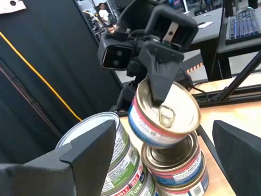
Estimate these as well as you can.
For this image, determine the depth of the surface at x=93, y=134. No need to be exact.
About 9cm.
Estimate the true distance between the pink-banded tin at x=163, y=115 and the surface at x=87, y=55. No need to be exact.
About 172cm.
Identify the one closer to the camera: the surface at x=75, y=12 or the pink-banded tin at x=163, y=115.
The pink-banded tin at x=163, y=115.
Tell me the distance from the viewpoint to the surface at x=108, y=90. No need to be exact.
About 198cm.
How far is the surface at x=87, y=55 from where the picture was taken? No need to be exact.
About 180cm.
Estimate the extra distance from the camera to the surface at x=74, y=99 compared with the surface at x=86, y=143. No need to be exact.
About 176cm.
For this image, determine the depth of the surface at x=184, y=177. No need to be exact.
About 23cm.
